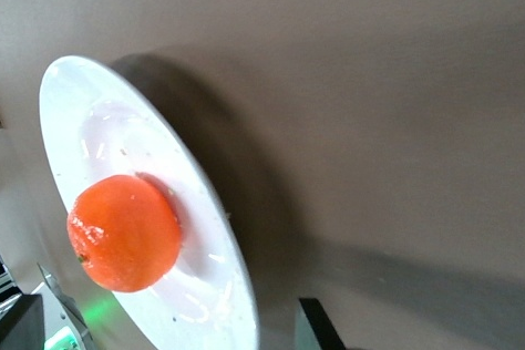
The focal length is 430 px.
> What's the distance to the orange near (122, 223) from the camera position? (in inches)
About 9.5 in
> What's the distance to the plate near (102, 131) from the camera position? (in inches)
About 11.4 in
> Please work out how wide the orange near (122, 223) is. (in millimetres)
About 61 mm
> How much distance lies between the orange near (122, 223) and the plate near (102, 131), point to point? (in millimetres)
About 76 mm
